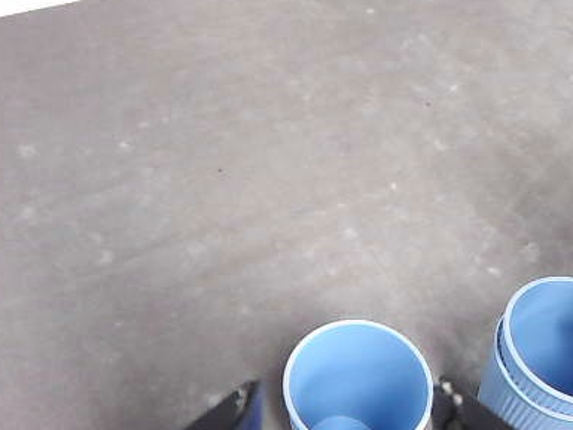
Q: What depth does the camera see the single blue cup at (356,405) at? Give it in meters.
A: 0.450 m.
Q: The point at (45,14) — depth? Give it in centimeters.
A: 75.2 cm.
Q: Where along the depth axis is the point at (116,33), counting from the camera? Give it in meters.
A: 0.737 m.
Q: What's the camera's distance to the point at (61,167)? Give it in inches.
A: 24.1 in.
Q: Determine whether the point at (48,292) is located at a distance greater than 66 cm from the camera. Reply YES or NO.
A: NO.
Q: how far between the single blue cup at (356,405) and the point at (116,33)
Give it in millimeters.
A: 481 mm.
